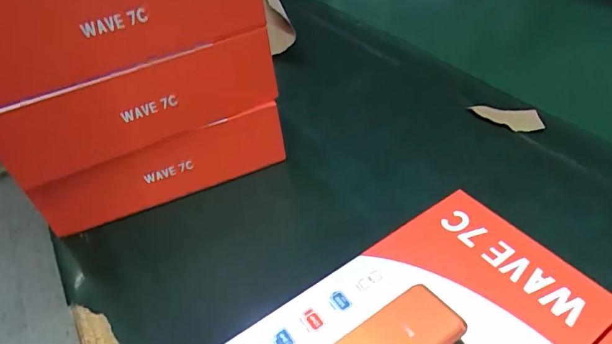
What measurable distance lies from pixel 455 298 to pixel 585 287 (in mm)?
57

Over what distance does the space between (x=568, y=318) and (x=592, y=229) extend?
0.14 metres

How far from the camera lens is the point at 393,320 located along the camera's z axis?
0.599 ft

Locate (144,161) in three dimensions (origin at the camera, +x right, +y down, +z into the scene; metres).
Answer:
(-0.114, -0.007, 0.299)

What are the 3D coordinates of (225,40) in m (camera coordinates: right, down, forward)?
(-0.053, -0.085, 0.275)

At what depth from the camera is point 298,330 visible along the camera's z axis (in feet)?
0.61

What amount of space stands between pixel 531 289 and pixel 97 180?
271 mm

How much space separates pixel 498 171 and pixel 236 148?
200 mm

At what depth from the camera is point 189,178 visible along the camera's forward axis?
0.33 meters

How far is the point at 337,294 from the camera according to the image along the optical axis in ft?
0.64

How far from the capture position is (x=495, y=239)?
20.9cm

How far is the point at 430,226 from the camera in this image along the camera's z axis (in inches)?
8.67

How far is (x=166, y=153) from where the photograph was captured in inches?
11.93

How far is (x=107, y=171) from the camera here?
0.959ft

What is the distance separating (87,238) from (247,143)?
0.14 m

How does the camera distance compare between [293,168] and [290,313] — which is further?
[293,168]

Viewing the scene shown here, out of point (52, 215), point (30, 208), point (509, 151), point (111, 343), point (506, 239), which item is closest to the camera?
point (506, 239)

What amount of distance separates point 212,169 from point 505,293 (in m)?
0.22

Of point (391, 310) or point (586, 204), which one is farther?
point (586, 204)

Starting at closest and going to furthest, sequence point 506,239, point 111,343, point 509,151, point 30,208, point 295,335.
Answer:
1. point 295,335
2. point 506,239
3. point 111,343
4. point 509,151
5. point 30,208

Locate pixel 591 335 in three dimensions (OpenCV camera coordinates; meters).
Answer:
(0.115, 0.066, 0.170)

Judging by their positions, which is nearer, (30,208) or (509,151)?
(509,151)

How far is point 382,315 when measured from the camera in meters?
0.18
